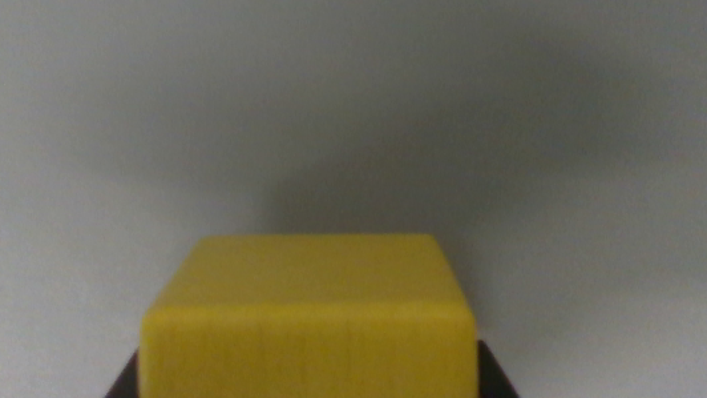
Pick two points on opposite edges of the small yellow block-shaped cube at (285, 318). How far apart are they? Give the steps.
Real span ≈ 4.3 cm
Edge pixels: (144, 318), (473, 318)
Span in the image = 473 - 144 = 329 px
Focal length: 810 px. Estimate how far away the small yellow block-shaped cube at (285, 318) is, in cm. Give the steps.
Distance from the camera = focal length · real span / span in the image = 810 · 4.3 / 329 = 10.6 cm
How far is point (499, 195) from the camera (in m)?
0.162
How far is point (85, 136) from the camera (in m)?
0.165
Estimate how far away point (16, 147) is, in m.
0.166
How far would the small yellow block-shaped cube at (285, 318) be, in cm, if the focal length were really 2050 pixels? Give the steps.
Distance from the camera = focal length · real span / span in the image = 2050 · 4.3 / 329 = 26.8 cm
